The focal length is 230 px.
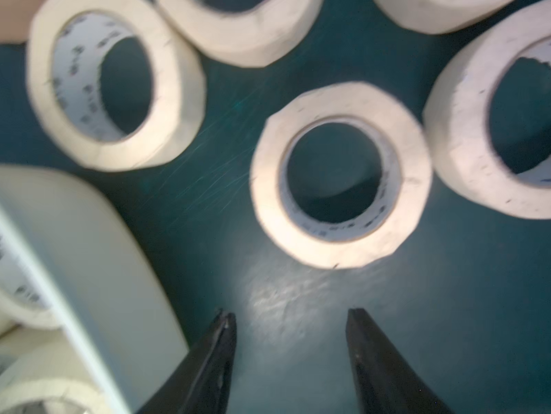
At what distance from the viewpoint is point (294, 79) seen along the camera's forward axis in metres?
0.181

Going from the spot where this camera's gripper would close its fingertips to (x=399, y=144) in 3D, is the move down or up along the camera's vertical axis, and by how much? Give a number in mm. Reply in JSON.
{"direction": "up", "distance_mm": 86}

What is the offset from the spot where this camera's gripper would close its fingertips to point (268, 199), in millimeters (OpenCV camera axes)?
(-9, -53, 66)

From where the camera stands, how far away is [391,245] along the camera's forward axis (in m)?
0.157

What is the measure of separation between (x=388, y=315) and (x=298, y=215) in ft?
0.400

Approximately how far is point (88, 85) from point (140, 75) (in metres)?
0.040

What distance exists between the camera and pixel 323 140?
18.7 cm

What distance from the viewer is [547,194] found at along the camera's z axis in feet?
0.439

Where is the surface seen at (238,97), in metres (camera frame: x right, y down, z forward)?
(-0.030, -0.084, 0.190)

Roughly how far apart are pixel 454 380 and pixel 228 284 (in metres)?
0.225

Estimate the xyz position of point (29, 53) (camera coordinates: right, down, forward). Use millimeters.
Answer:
(-175, -102, 170)

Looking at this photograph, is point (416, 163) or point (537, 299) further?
point (537, 299)

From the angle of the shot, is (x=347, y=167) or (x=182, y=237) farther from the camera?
(x=182, y=237)

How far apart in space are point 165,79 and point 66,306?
13.9cm

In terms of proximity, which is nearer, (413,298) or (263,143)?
(263,143)

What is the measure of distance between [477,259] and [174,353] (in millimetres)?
258

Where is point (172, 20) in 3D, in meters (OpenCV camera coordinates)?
(-0.070, -0.118, 0.157)

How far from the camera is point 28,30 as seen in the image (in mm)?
189

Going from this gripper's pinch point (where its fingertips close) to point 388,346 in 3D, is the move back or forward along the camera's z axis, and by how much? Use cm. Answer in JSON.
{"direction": "back", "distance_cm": 1.8}

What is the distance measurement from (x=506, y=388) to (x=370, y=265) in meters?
0.163

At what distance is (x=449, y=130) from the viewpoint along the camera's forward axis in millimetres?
138

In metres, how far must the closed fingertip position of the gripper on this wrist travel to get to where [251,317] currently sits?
0.145

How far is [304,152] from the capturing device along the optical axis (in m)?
0.191

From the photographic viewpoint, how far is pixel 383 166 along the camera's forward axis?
0.595 feet

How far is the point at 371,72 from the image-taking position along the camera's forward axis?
0.172 m

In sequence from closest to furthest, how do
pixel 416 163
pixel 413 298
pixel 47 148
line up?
pixel 416 163, pixel 413 298, pixel 47 148

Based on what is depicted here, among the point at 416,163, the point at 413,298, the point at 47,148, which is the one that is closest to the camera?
the point at 416,163
